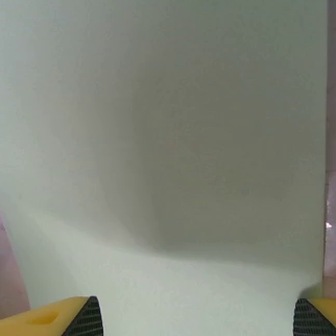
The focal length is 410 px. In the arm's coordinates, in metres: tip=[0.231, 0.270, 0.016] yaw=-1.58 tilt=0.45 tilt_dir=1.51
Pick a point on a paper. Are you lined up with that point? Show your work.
Paper: pixel (147, 109)
Spot straight below the gripper: (216, 291)
Gap right in the picture ~ -0.016 m
Gap up in the picture ~ 0.044 m
Picture right, in the arm's axes = (cos(yaw), sin(yaw)) = (cos(-1.58), sin(-1.58)) = (-0.009, -1.000)
Picture up, in the arm's axes = (-sin(yaw), cos(yaw)) = (1.000, -0.009)
Move = gap right * picture right + gap up * picture up = -0.016 * (-0.009, -1.000) + 0.044 * (1.000, -0.009) = (0.044, 0.016) m
Target = tip + move = (0.231, 0.270) + (0.044, 0.016) = (0.275, 0.286) m
Length of the move = sqrt(0.044**2 + 0.016**2) = 0.047 m
Lined up (within 0.02 m)? 0.047 >= 0.02, so no
